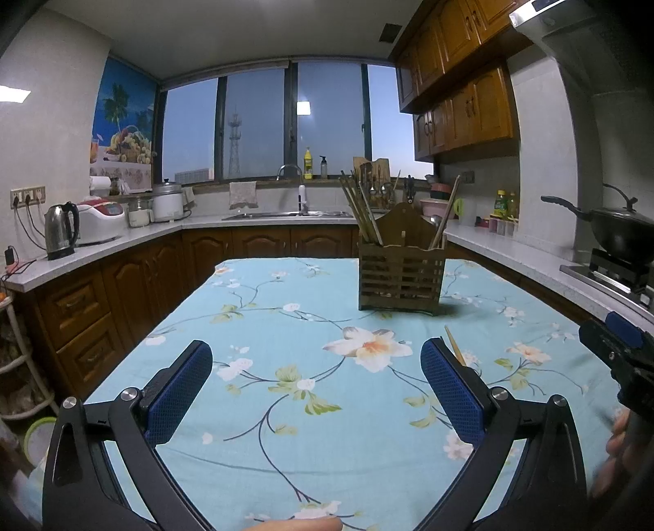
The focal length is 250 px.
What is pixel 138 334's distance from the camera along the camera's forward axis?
0.99 m

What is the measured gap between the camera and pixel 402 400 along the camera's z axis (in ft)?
0.73

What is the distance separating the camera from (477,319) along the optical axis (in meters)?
0.37

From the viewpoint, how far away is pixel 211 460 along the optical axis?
0.491ft

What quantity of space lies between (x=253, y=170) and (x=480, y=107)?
1.79 m

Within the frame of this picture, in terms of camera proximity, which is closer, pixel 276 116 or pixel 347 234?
pixel 347 234

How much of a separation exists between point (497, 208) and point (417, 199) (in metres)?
0.74

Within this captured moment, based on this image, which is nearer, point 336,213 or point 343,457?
point 343,457

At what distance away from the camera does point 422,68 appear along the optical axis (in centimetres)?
118.6

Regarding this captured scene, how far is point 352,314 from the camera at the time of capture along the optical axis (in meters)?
0.41

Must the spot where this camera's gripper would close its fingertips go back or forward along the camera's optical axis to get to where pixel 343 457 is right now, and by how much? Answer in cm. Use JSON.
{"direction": "forward", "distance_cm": 3.1}

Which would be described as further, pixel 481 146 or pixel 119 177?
pixel 119 177

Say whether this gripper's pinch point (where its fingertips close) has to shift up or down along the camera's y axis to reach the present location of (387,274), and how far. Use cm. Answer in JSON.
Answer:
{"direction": "up", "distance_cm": 2.5}

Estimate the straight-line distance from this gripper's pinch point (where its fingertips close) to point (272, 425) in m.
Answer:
0.13

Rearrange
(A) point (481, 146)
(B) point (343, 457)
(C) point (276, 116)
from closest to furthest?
(B) point (343, 457) → (A) point (481, 146) → (C) point (276, 116)

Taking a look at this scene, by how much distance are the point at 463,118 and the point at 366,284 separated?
1317 millimetres

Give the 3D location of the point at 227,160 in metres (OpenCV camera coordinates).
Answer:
(-0.774, -0.961, 2.004)

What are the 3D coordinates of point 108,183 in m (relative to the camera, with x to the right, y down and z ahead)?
(-1.437, -0.595, 1.244)

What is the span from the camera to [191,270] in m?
1.50

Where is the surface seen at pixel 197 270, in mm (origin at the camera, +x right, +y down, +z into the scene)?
(-756, 11, 1504)

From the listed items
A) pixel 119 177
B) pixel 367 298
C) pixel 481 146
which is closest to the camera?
pixel 367 298

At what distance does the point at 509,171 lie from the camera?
1058 mm

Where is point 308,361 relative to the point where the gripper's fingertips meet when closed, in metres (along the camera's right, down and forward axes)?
(-0.007, 0.079, 0.164)

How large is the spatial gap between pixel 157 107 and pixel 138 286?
6.405 ft

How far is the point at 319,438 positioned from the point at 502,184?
5.300 ft

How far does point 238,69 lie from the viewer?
172.1 centimetres

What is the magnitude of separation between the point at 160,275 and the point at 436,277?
1.36 metres
